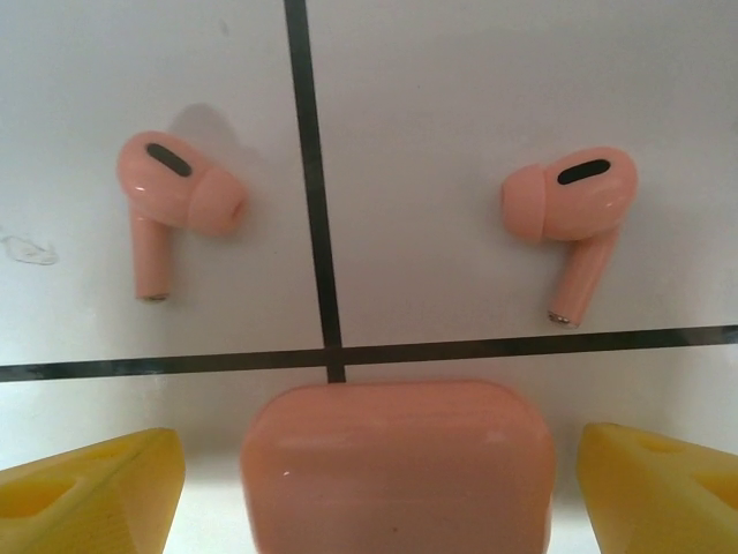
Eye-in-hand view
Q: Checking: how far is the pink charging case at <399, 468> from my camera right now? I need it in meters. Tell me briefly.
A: From the lens, the pink charging case at <399, 468> is about 0.078 meters away.
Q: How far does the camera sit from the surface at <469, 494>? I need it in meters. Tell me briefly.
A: The surface at <469, 494> lies at roughly 0.079 meters from the camera.
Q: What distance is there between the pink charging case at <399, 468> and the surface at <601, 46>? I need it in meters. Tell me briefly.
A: From the pink charging case at <399, 468> to the surface at <601, 46> it is 0.081 meters.
